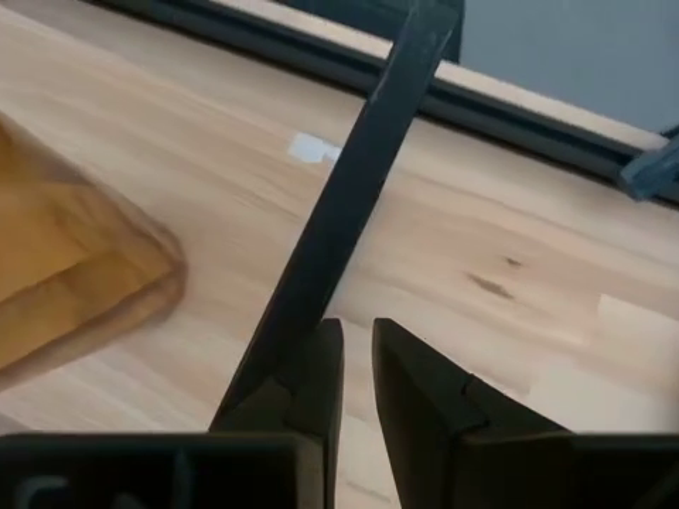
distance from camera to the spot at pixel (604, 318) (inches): 11.0
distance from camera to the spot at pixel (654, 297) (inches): 11.0
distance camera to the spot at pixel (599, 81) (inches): 44.1
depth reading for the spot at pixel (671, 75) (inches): 44.2
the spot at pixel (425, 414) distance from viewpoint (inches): 2.8
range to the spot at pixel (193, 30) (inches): 11.2
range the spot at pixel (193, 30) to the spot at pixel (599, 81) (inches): 44.6
